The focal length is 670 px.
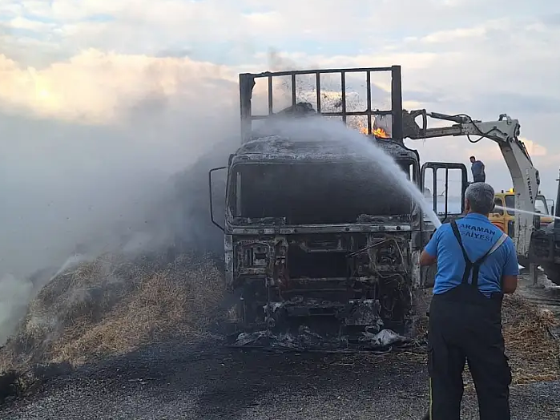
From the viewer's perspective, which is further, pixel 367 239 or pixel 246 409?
pixel 367 239

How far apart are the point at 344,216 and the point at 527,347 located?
3134mm

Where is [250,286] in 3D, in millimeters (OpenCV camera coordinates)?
(-397, 1037, 9123)

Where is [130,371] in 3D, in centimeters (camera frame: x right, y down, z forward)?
(-174, 190, 800)

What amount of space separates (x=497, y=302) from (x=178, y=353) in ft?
17.5

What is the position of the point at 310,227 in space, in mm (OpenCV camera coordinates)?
(400, 225, 8744)

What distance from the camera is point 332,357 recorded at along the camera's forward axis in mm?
8126

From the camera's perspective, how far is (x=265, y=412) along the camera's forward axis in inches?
241

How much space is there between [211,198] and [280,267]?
144 centimetres

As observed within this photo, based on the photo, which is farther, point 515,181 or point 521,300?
point 515,181

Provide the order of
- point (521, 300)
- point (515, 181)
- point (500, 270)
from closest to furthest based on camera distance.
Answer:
point (500, 270) < point (521, 300) < point (515, 181)

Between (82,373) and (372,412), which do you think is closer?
(372,412)

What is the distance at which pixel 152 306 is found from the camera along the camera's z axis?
10.3 m

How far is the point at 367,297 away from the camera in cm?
892

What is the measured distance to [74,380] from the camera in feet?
25.4

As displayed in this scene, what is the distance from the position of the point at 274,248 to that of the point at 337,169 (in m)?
1.45

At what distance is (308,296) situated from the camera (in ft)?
29.3

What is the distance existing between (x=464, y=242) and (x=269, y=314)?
15.3 feet

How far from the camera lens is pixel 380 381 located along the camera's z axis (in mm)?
6962

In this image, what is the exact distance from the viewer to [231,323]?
10.2m

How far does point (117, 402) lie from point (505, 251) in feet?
13.8

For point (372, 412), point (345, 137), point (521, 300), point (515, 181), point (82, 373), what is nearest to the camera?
point (372, 412)

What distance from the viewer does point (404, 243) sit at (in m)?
8.71
